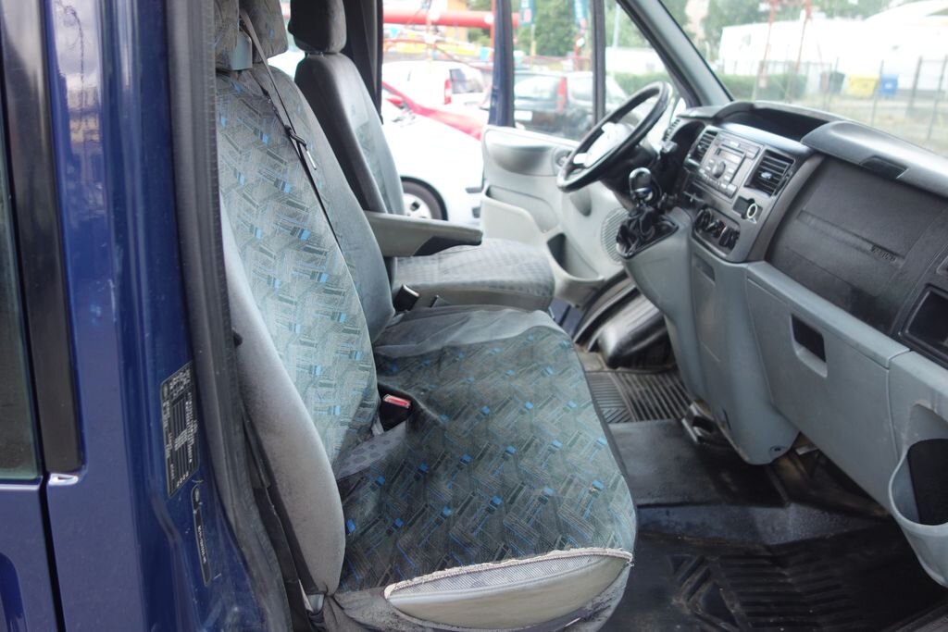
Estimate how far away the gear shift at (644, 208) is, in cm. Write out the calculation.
Opposite edges: (645, 167), (627, 259)
Actual size: about 21.2 cm
Size in pixels = sqrt((645 - 627)^2 + (259 - 167)^2) = 94 px
Focal length: about 740 px
Depth = focal length * actual size / size in pixels = 740 * 21.2 / 94 = 166.9 cm
